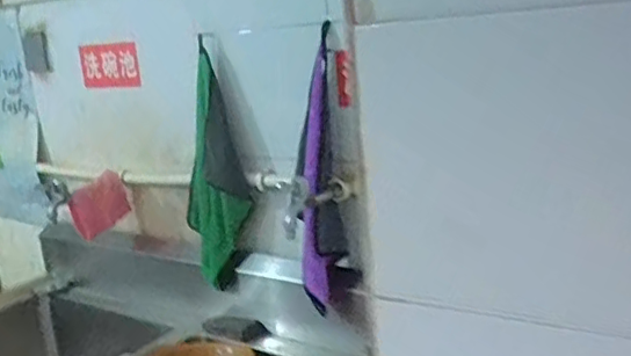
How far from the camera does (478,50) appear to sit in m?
0.526

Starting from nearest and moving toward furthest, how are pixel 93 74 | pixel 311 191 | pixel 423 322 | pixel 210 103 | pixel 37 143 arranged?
pixel 423 322 → pixel 311 191 → pixel 210 103 → pixel 93 74 → pixel 37 143

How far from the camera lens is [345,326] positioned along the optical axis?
1153mm

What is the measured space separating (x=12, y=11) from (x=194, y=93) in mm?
551

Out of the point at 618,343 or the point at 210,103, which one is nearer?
the point at 618,343

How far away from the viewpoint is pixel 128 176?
144.4 cm

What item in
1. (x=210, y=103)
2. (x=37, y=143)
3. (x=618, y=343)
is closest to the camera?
(x=618, y=343)

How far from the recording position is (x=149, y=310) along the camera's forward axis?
1.395 m

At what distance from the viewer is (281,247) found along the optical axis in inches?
48.66

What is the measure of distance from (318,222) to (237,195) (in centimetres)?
21.4

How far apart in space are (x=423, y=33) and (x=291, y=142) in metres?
0.688

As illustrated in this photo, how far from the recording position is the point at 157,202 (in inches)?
56.07

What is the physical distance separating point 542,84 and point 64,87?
1211mm

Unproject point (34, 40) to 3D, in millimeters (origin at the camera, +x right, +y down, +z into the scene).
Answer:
(-634, -311, 1492)

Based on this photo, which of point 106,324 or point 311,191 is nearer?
point 311,191

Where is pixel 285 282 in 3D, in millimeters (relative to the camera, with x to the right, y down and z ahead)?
(-56, 196, 1243)

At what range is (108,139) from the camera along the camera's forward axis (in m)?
1.456

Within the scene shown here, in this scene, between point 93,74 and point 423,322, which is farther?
point 93,74

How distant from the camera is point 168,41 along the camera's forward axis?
1.271m

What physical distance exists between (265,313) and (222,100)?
0.416 meters

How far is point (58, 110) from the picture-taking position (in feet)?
4.984

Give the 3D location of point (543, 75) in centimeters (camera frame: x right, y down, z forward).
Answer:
(18.7, -8.4, 54.1)

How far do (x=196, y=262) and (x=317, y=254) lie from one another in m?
0.322
